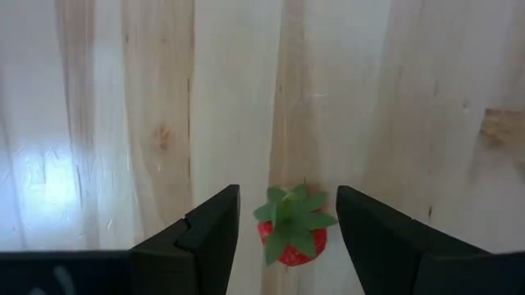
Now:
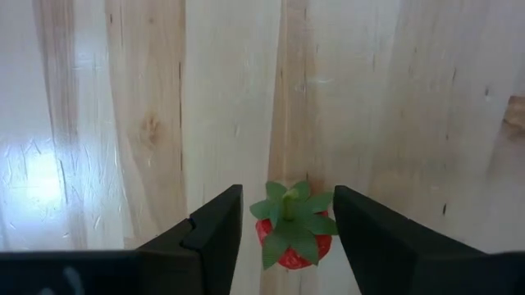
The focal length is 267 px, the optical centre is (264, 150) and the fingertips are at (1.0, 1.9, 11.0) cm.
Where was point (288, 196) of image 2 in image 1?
[287, 199]
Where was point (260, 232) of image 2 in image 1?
[262, 233]
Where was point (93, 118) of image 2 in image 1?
[109, 127]
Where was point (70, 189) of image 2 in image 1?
[85, 193]
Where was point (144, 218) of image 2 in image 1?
[154, 220]
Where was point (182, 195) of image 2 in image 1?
[190, 199]
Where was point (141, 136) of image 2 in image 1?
[152, 144]
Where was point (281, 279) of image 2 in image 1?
[281, 277]
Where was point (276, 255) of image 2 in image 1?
[276, 253]
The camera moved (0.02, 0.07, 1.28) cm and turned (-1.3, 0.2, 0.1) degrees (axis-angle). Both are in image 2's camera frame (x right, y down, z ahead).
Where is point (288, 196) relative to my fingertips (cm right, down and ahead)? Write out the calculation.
Same point in image 1: (287, 199)
Lens distortion: small
With the camera's turn undone = (287, 199) rotated by (1.3, -0.2, -0.1) degrees = (286, 193)
Disparity in y = 193 - 196 = -3 px, too small to triangulate
Depth by eye ≈ 12.1 cm
Right of the camera = (x - centre x) * depth / focal length = (288 - 264) * 12.1 / 267 = 1.1 cm
Down from the camera = (y - centre y) * depth / focal length = (196 - 150) * 12.1 / 267 = 2.1 cm
Offset = (right, down, depth) - fingertips = (1.1, 2.1, 12.1) - (1.0, 1.9, 11.0) = (0.1, 0.2, 1.1) cm
If I closed now, would that point be between the fingertips? maybe
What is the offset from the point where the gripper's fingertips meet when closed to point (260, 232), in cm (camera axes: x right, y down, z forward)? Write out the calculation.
Same point in image 1: (262, 233)
Lens distortion: small
With the camera's turn undone = (262, 233) rotated by (1.3, -0.2, -0.1) degrees = (261, 226)
Disparity in y = 226 - 232 = -6 px, too small to triangulate
Depth by eye ≈ 11.7 cm
Right of the camera = (x - centre x) * depth / focal length = (260 - 264) * 11.7 / 267 = -0.2 cm
Down from the camera = (y - centre y) * depth / focal length = (232 - 150) * 11.7 / 267 = 3.6 cm
Offset = (right, down, depth) - fingertips = (-0.2, 3.6, 11.7) - (1.0, 1.9, 11.0) = (-1.2, 1.7, 0.7) cm
If I closed now, would that point be between the fingertips? no
